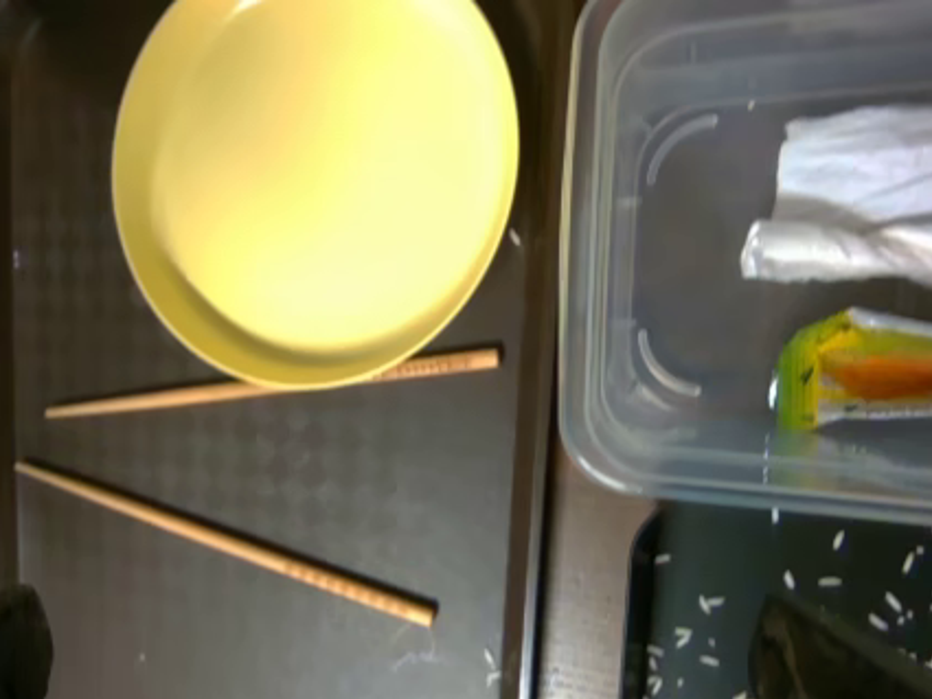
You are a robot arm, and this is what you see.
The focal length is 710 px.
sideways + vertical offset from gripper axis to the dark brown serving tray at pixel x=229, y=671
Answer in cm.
Aligning the claw with the dark brown serving tray at pixel x=229, y=671 in the gripper's frame takes 8.2 cm left and 20.3 cm down.
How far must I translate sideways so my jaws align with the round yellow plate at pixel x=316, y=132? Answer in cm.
The side-to-side move that centers the gripper on the round yellow plate is 3.4 cm left.
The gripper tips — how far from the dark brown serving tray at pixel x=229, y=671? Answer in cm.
The gap between the jaw tips and the dark brown serving tray at pixel x=229, y=671 is about 29.1 cm.
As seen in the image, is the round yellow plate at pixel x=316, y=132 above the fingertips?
Yes.
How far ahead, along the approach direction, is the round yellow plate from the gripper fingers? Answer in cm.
For the fingertips to be even with the round yellow plate, the arm must advance 25.4 cm.
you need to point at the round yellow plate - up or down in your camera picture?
Per the wrist feed, pointing the jaws at the round yellow plate needs a move up.
